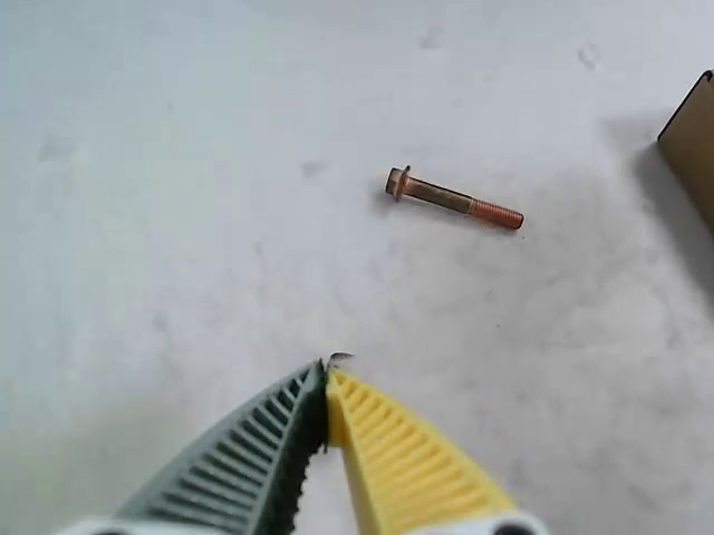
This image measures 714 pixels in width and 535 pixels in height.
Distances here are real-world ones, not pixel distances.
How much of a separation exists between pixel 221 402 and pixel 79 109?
19.9 cm

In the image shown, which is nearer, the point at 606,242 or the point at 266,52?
the point at 606,242

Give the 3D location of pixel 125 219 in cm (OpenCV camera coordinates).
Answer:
(-11.6, -2.4, 24.9)

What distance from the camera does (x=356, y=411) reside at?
111 millimetres

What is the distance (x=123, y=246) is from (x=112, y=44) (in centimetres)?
16.4

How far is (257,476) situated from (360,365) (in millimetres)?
128

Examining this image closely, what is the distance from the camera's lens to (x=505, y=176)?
274 millimetres

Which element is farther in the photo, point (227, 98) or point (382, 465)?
point (227, 98)

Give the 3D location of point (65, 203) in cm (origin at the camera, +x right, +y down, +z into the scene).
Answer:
(-14.7, -3.2, 25.3)

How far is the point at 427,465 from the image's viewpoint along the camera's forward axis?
92mm

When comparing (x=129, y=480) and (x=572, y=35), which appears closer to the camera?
(x=129, y=480)

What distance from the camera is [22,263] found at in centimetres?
23.4

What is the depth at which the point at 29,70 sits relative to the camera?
0.307 m

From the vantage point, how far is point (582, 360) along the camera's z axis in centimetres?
22.0

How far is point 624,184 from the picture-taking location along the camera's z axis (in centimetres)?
27.5

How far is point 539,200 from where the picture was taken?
0.874ft

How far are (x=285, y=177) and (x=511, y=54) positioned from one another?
179 mm
